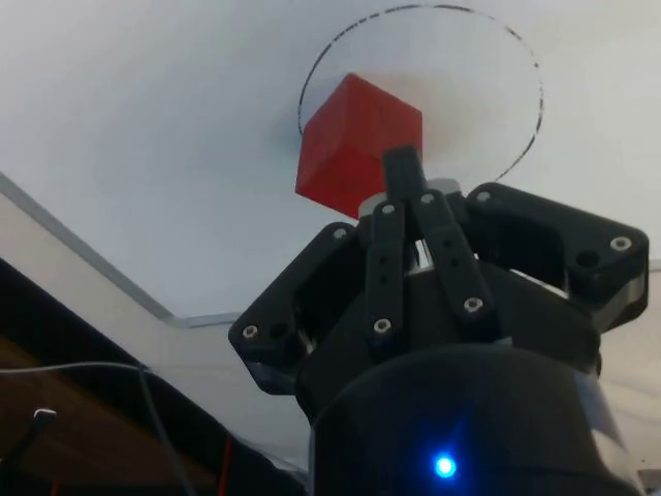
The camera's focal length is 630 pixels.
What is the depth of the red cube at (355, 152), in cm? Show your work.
Actual size ≈ 6.7 cm
Edges: (326, 205), (389, 94)
Size in the image = √((389 − 326)² + (205 − 94)²) = 128 px
Distance from the camera = focal length × actual size / size in the image = 630 × 6.7 / 128 = 33.0 cm
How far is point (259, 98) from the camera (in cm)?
34.3
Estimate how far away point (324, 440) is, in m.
0.120
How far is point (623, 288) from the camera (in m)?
0.152
